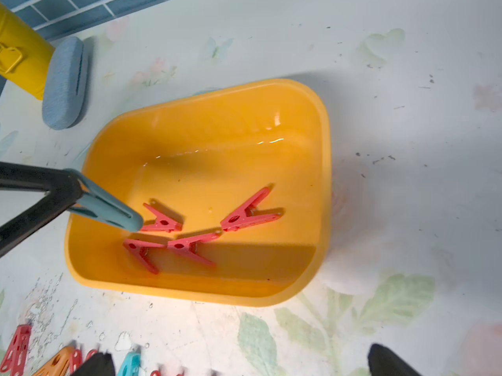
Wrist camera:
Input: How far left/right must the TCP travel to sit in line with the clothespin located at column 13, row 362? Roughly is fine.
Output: 0.27 meters left
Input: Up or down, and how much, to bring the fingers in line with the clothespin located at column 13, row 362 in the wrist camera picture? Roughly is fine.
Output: 0.21 meters down
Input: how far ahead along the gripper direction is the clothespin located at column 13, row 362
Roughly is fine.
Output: 0.14 meters
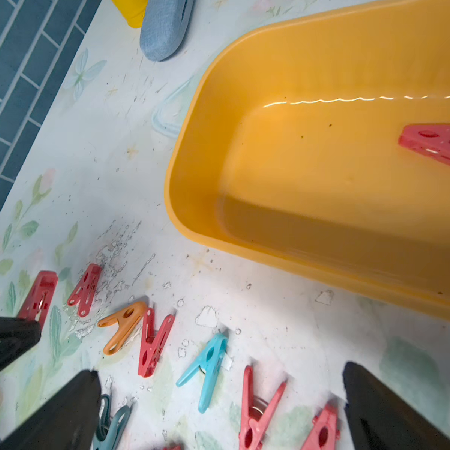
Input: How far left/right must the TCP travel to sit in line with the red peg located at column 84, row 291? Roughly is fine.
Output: 0.15 meters left
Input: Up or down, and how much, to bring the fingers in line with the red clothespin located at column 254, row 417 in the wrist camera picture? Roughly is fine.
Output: 0.10 meters down
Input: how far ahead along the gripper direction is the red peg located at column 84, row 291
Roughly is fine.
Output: 0.17 meters
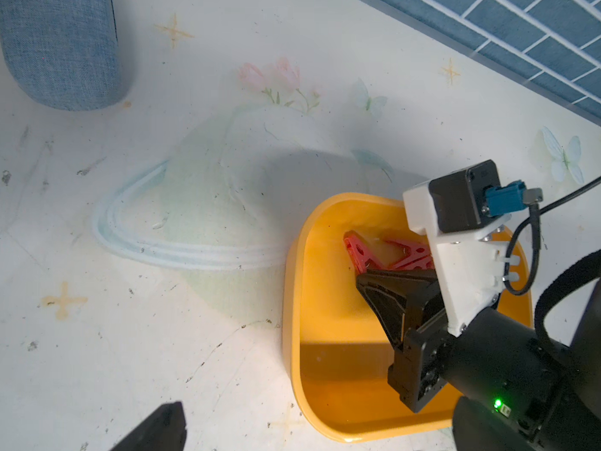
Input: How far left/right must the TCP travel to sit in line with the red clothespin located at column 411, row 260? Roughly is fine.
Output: 0.10 meters right
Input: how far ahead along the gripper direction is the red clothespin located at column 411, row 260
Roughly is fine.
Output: 0.19 meters
